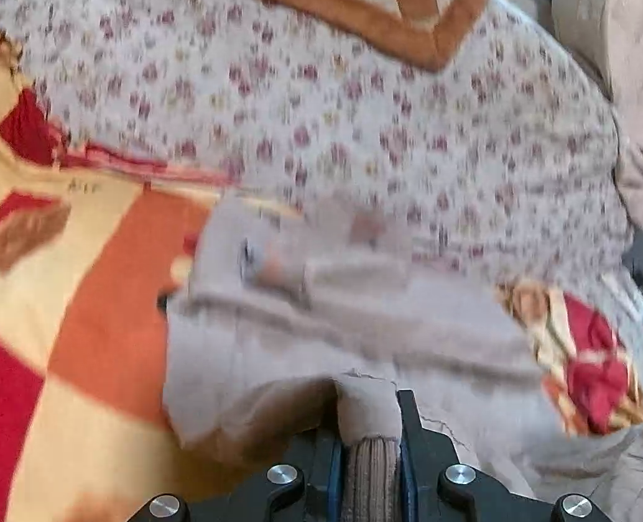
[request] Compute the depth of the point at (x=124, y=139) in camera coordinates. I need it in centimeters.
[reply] 49.6
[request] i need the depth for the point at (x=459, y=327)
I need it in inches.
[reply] 16.0
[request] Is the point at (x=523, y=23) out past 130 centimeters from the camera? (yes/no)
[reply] no
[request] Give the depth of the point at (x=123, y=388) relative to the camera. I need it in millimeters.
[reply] 246
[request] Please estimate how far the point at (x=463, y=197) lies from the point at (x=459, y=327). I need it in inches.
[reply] 12.7
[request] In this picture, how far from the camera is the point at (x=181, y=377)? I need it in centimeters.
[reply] 25.9
